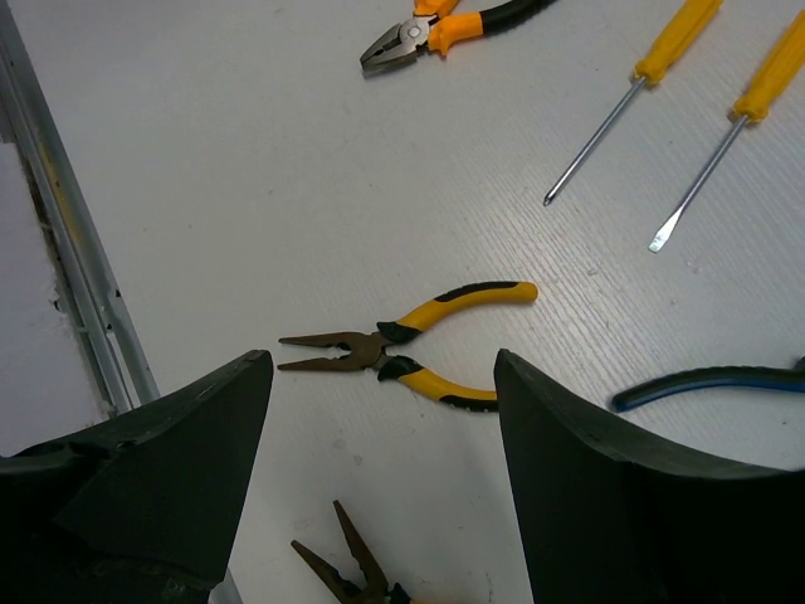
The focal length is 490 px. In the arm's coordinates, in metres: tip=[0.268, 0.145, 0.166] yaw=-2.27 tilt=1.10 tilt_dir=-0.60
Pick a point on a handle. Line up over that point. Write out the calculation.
Handle: at (781, 66)
Going straight down, the gripper lands at: (438, 386)
Error right in the image ~ 0.194 m
Error up in the image ~ 0.175 m
Image right, in the arm's axes = (cos(yaw), sin(yaw)) = (cos(-2.27), sin(-2.27)) = (-0.644, -0.765)
Image up, in the arm's axes = (-sin(yaw), cos(yaw)) = (0.765, -0.644)
Move = error right * image right + error up * image up = 0.194 * (-0.644, -0.765) + 0.175 * (0.765, -0.644) = (0.009, -0.261) m
Target = tip + move = (0.268, 0.145) + (0.009, -0.261) = (0.277, -0.116) m
Distance to move = sqrt(0.009**2 + (-0.261)**2) = 0.261 m
Lined up to begin with (within 0.02 m)? 0.261 >= 0.02, so no
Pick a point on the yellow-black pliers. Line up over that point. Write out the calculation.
Yellow-black pliers: at (367, 349)
Going straight down, the gripper lands at: (438, 386)
Error right in the image ~ -0.044 m
Error up in the image ~ 0.022 m
Image right, in the arm's axes = (cos(yaw), sin(yaw)) = (cos(-2.27), sin(-2.27)) = (-0.644, -0.765)
Image up, in the arm's axes = (-sin(yaw), cos(yaw)) = (0.765, -0.644)
Move = error right * image right + error up * image up = -0.044 * (-0.644, -0.765) + 0.022 * (0.765, -0.644) = (0.045, 0.019) m
Target = tip + move = (0.268, 0.145) + (0.045, 0.019) = (0.313, 0.164) m
Distance to move = sqrt(0.045**2 + 0.019**2) = 0.049 m
Lined up to begin with (within 0.02 m)? 0.049 >= 0.02, so no
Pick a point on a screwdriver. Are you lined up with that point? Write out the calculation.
Screwdriver: at (663, 55)
Going straight down, the gripper lands at: (438, 386)
Error right in the image ~ 0.137 m
Error up in the image ~ 0.192 m
Image right, in the arm's axes = (cos(yaw), sin(yaw)) = (cos(-2.27), sin(-2.27)) = (-0.644, -0.765)
Image up, in the arm's axes = (-sin(yaw), cos(yaw)) = (0.765, -0.644)
Move = error right * image right + error up * image up = 0.137 * (-0.644, -0.765) + 0.192 * (0.765, -0.644) = (0.059, -0.228) m
Target = tip + move = (0.268, 0.145) + (0.059, -0.228) = (0.327, -0.083) m
Distance to move = sqrt(0.059**2 + (-0.228)**2) = 0.236 m
Lined up (within 0.02 m)? 0.236 >= 0.02, so no
